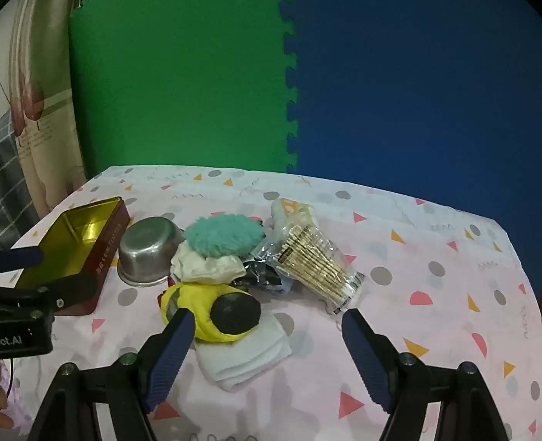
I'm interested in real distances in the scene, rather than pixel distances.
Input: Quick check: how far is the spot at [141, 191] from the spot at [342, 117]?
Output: approx. 47.8 centimeters
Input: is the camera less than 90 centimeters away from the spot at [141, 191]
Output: yes
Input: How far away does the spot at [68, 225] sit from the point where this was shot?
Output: approx. 37.9 centimeters
